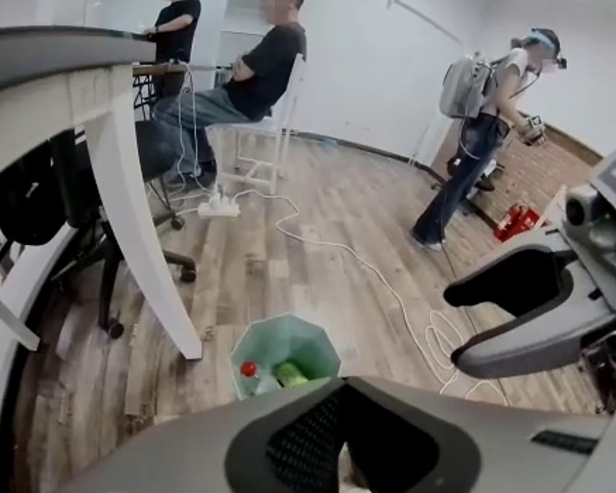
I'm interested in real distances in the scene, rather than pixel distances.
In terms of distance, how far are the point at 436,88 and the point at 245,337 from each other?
364.3 centimetres

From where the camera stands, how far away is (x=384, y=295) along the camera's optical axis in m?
0.922

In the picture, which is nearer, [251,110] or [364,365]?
[364,365]

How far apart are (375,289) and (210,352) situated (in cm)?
72.7

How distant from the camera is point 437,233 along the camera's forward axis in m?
1.261

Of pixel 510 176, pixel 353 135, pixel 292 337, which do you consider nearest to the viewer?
pixel 292 337

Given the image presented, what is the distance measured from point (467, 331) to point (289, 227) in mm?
1085

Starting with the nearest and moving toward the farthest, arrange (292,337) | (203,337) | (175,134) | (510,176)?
1. (292,337)
2. (203,337)
3. (175,134)
4. (510,176)

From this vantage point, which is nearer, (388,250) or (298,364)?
(298,364)

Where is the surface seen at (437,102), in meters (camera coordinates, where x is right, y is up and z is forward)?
(1.781, 2.174, 2.477)

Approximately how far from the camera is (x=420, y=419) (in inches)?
2.03

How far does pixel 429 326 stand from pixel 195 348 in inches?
36.52

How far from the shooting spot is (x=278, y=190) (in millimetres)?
1466

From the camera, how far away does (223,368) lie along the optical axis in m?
0.579

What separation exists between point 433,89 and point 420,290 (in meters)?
3.051

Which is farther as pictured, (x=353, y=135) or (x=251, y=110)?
(x=353, y=135)

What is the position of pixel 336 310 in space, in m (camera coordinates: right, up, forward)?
(0.110, -0.256, 0.813)

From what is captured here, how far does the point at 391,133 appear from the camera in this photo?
277.7cm

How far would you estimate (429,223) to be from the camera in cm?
126.0

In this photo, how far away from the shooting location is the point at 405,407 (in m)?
0.061

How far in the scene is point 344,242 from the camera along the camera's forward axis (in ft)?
3.824

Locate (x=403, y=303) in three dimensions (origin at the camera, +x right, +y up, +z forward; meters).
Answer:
(0.446, -0.263, 0.902)

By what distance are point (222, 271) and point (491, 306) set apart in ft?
5.001
